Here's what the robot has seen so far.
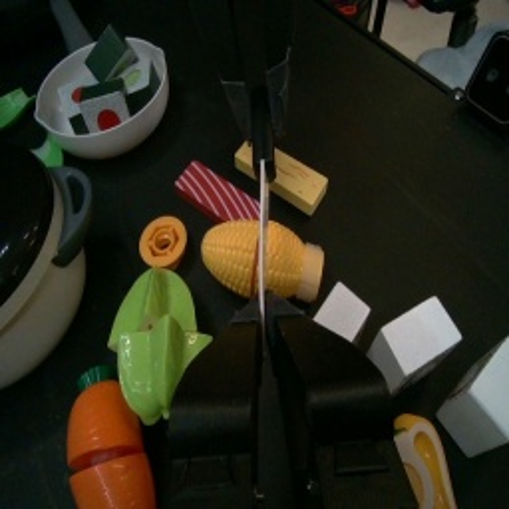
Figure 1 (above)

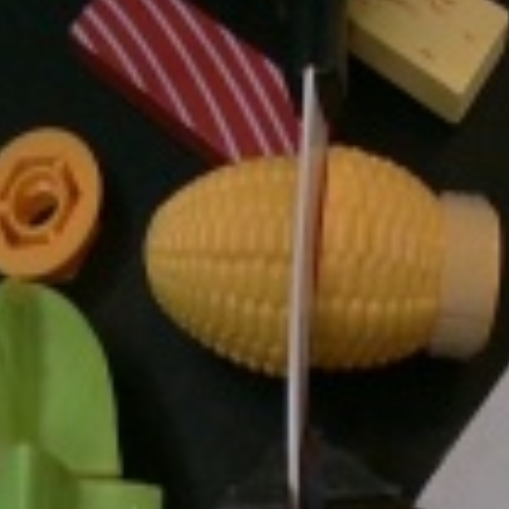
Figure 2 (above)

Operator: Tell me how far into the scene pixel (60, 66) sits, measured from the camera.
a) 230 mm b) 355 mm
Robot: a) 230 mm
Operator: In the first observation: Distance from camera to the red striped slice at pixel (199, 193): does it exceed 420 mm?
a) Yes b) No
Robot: b) No
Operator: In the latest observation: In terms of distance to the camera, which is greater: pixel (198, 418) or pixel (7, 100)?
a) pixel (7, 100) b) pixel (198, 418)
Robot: a) pixel (7, 100)
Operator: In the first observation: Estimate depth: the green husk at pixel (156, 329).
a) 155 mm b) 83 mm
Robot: a) 155 mm
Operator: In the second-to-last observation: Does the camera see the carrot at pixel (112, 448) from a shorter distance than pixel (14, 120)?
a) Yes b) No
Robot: a) Yes
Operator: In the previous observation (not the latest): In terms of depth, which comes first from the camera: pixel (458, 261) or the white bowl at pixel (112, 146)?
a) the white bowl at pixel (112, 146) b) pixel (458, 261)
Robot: b) pixel (458, 261)
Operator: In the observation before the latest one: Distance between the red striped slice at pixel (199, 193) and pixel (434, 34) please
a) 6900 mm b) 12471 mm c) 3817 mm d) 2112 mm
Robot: d) 2112 mm
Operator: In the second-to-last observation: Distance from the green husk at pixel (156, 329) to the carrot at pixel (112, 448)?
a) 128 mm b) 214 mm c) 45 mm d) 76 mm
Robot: c) 45 mm
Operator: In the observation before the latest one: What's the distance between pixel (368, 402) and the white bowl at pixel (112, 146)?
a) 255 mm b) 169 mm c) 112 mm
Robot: a) 255 mm
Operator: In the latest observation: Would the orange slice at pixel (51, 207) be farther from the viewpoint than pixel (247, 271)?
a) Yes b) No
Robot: a) Yes
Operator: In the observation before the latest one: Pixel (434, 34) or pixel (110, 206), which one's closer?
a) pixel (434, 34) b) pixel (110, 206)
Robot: b) pixel (110, 206)
